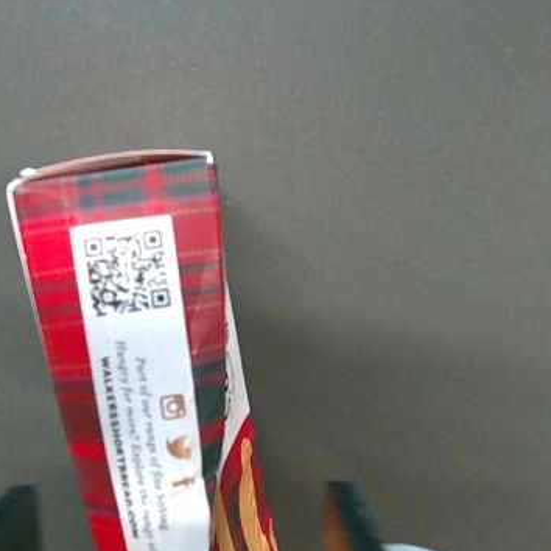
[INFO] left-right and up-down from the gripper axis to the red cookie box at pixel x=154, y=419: left: 0.001 m / up: 0.038 m
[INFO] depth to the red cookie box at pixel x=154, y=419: 0.115 m
